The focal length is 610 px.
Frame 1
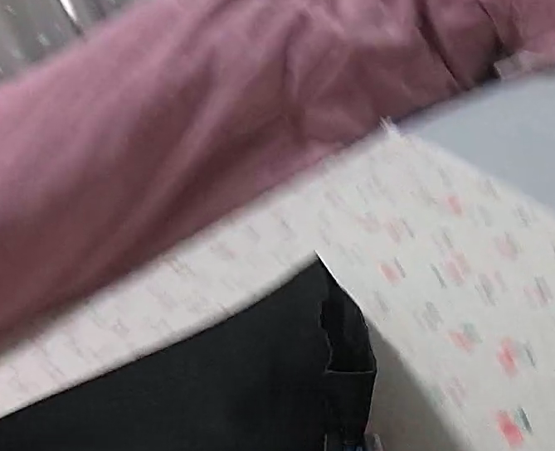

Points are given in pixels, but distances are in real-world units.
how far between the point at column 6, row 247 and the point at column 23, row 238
Close to 18 mm.
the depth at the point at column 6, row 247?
It's about 504 mm away.
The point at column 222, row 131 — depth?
525 mm, roughly.
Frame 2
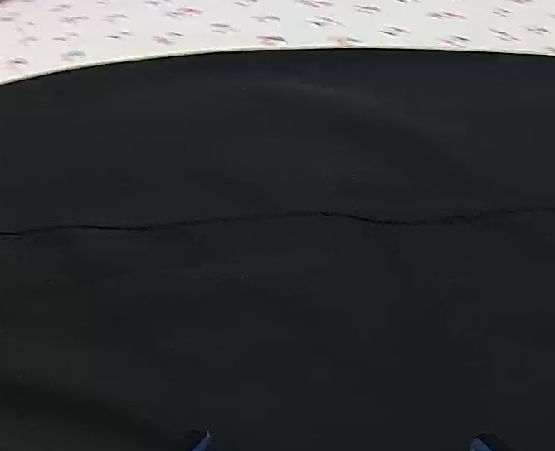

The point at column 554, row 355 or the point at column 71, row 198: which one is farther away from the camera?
The point at column 71, row 198 is further away.
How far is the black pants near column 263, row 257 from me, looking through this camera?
That's 185 mm.
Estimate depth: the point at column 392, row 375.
About 154 mm from the camera.
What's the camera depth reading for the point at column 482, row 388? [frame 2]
It's about 147 mm away.
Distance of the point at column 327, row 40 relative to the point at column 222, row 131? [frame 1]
About 119 mm.
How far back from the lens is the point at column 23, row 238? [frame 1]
Estimated at 506 mm.
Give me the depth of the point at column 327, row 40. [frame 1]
Roughly 518 mm from the viewpoint.
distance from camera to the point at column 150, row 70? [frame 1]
The point at column 150, row 70 sits about 508 mm away.
